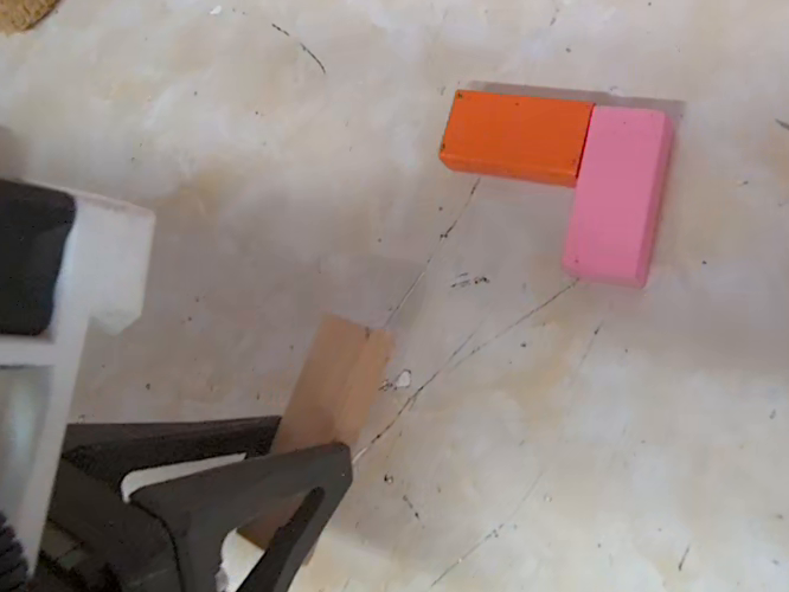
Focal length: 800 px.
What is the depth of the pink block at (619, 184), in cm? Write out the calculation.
Actual size ≈ 6.2 cm
Opposite edges: (602, 281), (634, 107)
Size in pixels = sqrt((634 - 602)^2 + (281 - 107)^2) = 177 px
Depth = focal length * actual size / size in pixels = 800 * 6.2 / 177 = 28.0 cm
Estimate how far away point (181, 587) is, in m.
0.195
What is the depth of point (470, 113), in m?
0.324
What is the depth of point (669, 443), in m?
0.272
